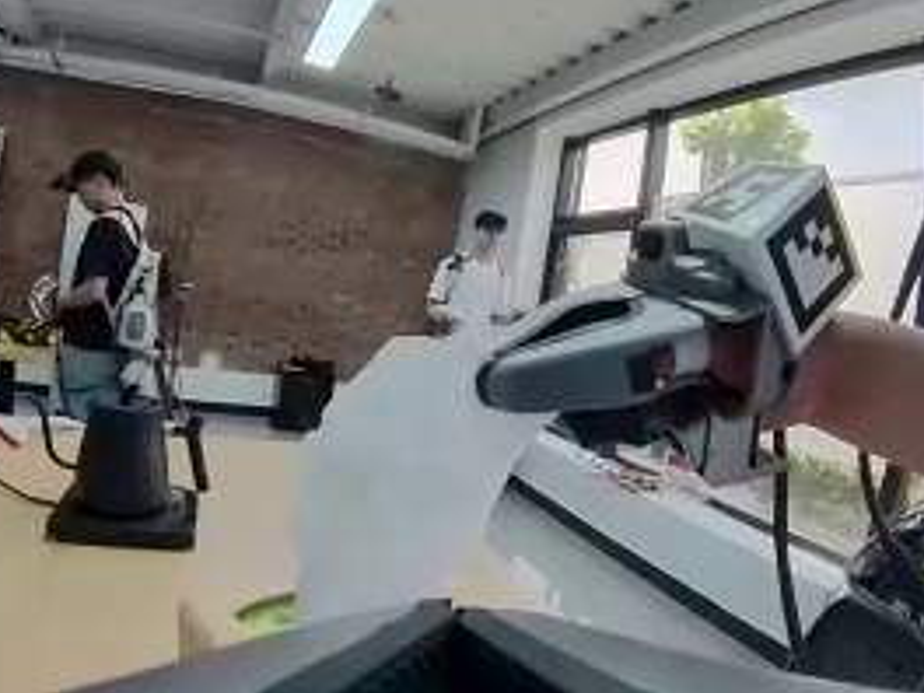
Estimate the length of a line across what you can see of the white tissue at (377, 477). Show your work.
Physical size ≈ 8.9 cm
Endpoints: (307, 441), (481, 530)
Size in pixels = √((481 − 307)² + (530 − 441)²) = 195 px
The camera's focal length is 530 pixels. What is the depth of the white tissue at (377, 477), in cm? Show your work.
Distance from the camera = focal length × physical size / size in pixels = 530 × 8.9 / 195 = 24.2 cm
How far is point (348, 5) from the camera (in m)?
2.260
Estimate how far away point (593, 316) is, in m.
0.268
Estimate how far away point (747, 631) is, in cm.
186.5
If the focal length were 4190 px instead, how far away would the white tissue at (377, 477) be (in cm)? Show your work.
Distance from the camera = focal length × physical size / size in pixels = 4190 × 8.9 / 195 = 191.2 cm
